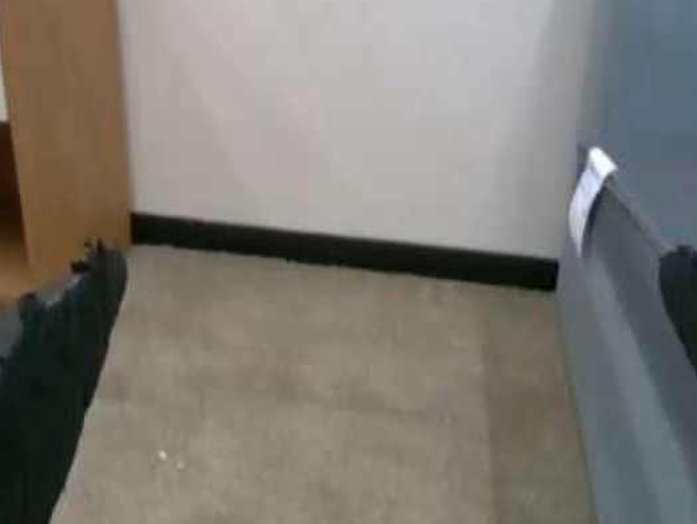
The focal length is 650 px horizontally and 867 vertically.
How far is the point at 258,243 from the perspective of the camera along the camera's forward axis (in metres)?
1.26

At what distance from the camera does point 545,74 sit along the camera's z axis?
3.620 feet

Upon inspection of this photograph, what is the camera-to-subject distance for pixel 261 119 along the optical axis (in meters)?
1.20

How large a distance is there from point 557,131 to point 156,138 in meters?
0.74

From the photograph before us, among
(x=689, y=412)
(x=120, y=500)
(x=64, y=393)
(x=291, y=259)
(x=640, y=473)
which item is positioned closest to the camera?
(x=64, y=393)

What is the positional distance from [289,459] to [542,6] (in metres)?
0.68

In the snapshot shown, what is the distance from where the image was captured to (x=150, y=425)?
34.97 inches

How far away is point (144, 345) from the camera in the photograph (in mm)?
1031

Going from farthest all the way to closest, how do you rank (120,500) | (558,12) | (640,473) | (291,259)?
(291,259), (558,12), (120,500), (640,473)

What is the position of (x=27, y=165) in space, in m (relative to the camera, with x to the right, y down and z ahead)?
(-0.470, -0.106, 0.945)

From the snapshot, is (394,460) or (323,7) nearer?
(394,460)

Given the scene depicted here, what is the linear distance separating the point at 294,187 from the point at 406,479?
0.54 meters

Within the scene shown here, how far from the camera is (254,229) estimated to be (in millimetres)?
1263

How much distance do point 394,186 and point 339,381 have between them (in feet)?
1.11

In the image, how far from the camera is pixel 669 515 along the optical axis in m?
0.51

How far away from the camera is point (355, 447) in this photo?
87.5 centimetres

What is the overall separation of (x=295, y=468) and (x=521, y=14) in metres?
0.67

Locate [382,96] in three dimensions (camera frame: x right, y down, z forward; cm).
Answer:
(6.0, -21.9, 115.7)

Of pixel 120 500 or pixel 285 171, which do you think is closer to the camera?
pixel 120 500

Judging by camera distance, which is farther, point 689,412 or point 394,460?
point 394,460

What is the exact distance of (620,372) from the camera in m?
0.67

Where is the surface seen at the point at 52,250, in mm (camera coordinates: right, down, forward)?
(-466, -13, 1018)

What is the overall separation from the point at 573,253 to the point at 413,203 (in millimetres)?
322
